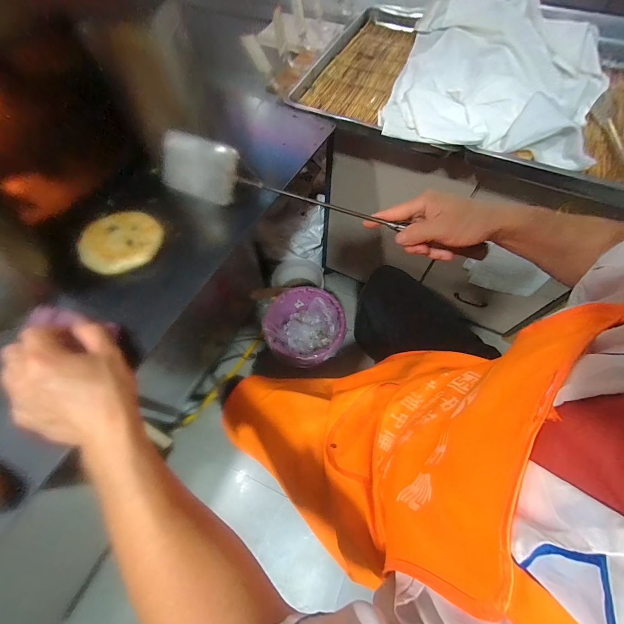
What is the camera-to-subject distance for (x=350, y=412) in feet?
1.712

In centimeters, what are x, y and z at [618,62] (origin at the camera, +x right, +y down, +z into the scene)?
(74.1, -60.5, 68.8)

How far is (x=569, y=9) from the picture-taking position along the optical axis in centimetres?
70.4

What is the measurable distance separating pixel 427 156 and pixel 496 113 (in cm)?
13.2

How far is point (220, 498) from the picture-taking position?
3.104 ft

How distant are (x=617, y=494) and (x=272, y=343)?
812mm

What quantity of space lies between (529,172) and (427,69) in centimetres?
39.0

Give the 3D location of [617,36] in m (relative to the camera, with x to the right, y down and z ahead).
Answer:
(0.717, -0.646, 0.666)

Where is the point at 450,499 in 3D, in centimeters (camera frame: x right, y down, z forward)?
(11.3, 15.3, 23.2)

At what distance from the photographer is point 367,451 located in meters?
0.465

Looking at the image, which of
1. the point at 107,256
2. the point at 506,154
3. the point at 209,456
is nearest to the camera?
the point at 107,256

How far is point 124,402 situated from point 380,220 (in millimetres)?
363

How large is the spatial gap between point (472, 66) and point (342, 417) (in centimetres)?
80.9

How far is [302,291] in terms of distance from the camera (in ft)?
3.312

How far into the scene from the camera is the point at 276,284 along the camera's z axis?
1221 millimetres

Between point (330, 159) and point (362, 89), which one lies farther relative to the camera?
point (330, 159)

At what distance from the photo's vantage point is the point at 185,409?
3.345 feet

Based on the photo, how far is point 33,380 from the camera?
0.261 metres

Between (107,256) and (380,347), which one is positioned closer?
(107,256)

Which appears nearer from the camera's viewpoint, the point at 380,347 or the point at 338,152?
the point at 338,152

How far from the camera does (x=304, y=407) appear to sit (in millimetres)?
537

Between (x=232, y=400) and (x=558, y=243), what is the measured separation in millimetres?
553

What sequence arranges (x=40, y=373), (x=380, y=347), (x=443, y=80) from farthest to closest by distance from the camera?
(x=380, y=347) → (x=443, y=80) → (x=40, y=373)
